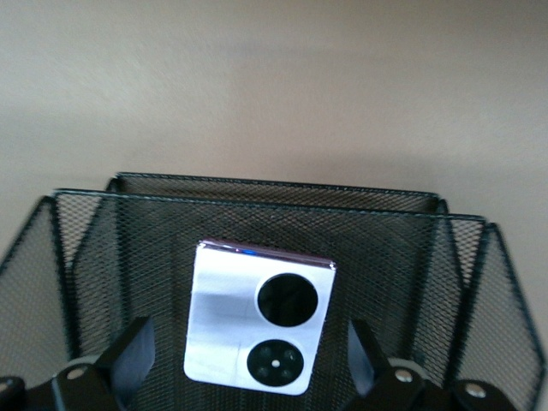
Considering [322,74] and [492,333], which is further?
[322,74]

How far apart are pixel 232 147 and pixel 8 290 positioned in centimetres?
15.1

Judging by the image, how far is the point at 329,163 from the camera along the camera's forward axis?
24.0cm

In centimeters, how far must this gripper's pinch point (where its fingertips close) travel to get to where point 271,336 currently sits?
2.2

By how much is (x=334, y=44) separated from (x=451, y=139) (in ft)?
0.348

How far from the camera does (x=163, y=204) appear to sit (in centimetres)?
24.7

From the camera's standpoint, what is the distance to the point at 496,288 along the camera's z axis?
16.8 cm

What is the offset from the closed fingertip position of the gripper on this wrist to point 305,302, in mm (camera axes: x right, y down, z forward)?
(26, -9, 11)

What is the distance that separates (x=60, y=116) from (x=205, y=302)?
0.580 ft

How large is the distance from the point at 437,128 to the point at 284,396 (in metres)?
0.249

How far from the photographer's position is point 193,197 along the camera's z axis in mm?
223

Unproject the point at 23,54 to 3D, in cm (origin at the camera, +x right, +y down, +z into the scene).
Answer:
(-17.5, -10.6, 22.8)

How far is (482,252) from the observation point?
181 millimetres

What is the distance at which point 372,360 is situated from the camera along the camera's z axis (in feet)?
0.379

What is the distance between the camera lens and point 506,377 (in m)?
0.156

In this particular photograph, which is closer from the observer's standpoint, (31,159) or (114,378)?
(114,378)

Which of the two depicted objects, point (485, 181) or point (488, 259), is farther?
point (485, 181)

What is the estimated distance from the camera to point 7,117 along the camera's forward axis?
238 mm

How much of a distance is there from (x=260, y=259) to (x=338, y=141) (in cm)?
11.2

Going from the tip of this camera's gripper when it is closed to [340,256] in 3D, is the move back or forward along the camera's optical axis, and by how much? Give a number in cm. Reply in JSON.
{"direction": "forward", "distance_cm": 9.1}

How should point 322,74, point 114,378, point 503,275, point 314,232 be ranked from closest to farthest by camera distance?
point 114,378
point 503,275
point 322,74
point 314,232

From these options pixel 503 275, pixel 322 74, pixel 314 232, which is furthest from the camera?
pixel 314 232

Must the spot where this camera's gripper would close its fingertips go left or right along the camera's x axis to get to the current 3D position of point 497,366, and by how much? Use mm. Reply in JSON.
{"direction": "right", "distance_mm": 121}

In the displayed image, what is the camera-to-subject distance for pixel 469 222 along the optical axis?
199 mm

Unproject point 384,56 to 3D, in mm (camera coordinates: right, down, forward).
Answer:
(73, -102, 223)

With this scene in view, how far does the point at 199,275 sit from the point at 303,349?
0.070 meters

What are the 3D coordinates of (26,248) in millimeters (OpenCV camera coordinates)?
(-123, 21, 162)
